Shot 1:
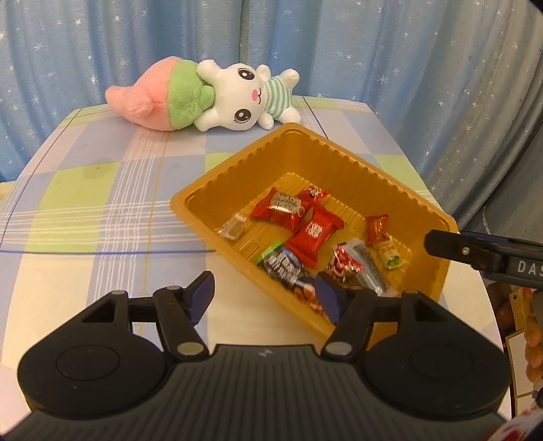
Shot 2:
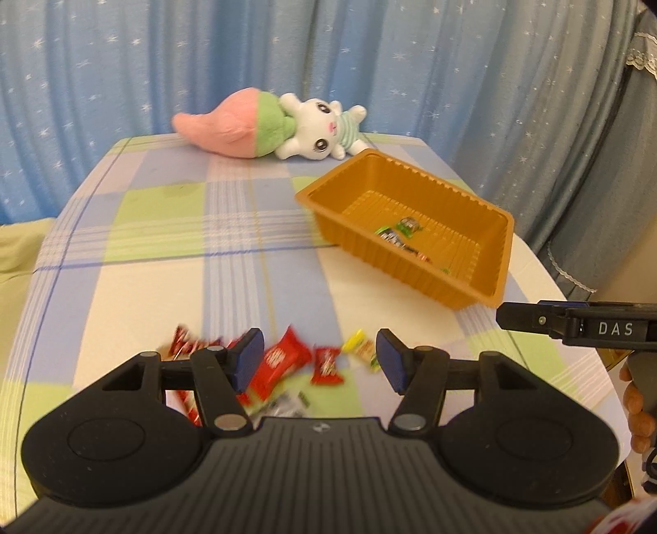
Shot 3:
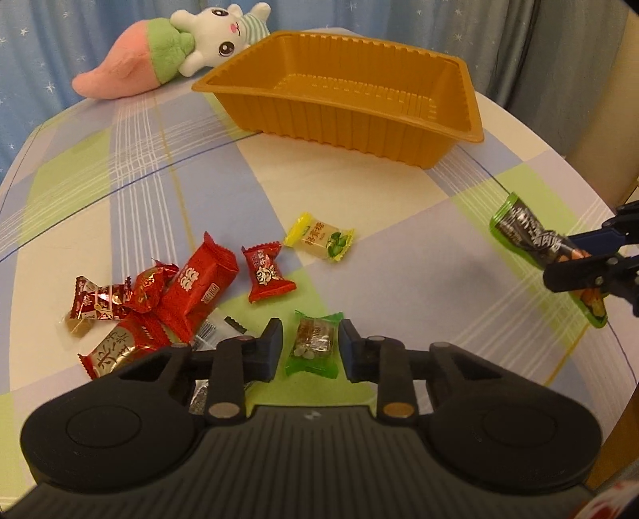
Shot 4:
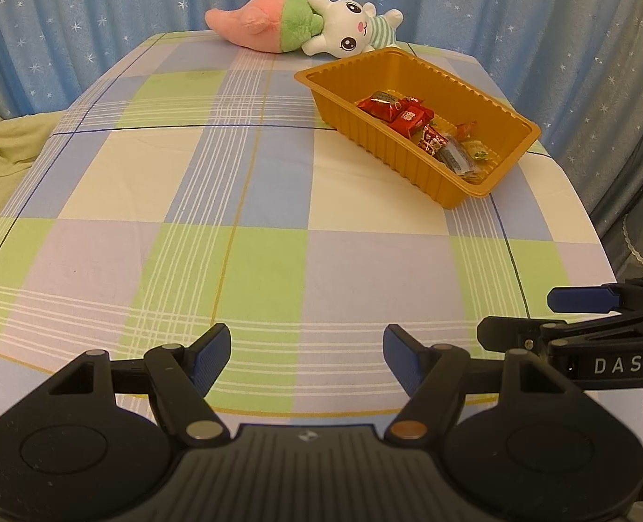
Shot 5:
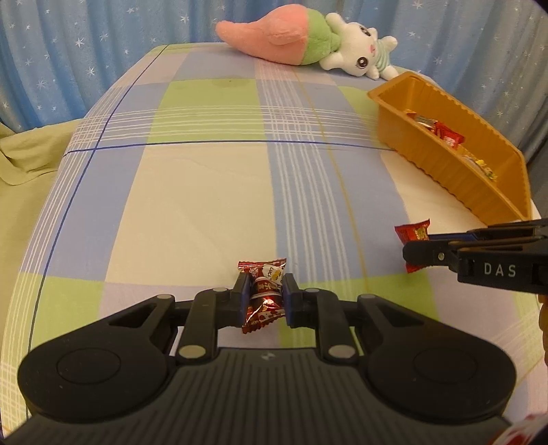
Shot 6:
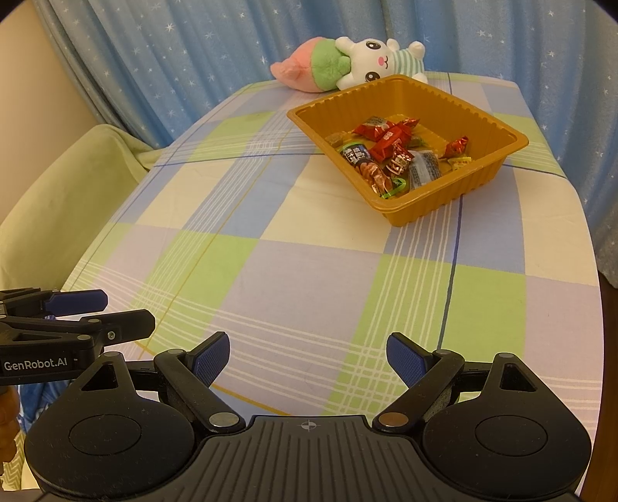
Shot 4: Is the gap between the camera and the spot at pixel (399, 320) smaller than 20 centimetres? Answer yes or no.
No.
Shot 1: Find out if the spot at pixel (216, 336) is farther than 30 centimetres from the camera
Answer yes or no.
No.
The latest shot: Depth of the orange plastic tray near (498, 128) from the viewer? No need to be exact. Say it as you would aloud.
Twenty-six centimetres.
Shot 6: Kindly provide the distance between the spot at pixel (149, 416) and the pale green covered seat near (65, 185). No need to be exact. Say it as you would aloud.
One hundred forty-two centimetres.
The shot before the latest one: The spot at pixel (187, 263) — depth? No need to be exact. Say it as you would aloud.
Twenty centimetres.
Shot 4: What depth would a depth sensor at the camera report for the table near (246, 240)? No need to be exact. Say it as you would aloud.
Thirty-two centimetres.
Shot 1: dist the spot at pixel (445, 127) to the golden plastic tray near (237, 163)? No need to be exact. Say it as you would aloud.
Seventy-four centimetres.
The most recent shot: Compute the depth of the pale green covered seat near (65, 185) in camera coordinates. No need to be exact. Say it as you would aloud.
Ninety-two centimetres.
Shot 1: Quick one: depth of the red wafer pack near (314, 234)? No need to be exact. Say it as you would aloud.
Twenty-seven centimetres.
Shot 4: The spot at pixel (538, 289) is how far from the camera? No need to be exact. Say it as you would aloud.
Thirty-one centimetres.
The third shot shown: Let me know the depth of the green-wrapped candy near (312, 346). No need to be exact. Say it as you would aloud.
Fourteen centimetres.
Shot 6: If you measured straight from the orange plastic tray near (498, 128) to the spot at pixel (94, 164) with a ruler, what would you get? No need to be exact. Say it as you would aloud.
One hundred forty-nine centimetres.
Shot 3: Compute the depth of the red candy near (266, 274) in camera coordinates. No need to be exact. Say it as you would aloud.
Nineteen centimetres.
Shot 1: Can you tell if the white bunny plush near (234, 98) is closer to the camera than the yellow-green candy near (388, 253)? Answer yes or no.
No.
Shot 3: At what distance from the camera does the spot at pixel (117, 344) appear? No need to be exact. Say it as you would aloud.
Fourteen centimetres.
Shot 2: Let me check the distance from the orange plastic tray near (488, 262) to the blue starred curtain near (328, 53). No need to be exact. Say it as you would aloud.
Sixty centimetres.
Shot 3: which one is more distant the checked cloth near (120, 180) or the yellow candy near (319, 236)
The checked cloth.
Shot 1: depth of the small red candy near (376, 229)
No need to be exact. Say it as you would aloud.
Twenty-nine centimetres.
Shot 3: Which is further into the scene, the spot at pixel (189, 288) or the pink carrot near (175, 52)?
The pink carrot near (175, 52).
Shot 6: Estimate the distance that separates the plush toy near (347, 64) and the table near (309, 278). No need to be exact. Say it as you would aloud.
Forty-eight centimetres.
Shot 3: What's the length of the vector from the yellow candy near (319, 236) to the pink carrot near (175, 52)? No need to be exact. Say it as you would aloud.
Forty centimetres.
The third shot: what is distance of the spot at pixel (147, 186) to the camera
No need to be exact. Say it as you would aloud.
Twenty-six centimetres.
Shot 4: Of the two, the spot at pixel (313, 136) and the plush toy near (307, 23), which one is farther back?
The plush toy near (307, 23).
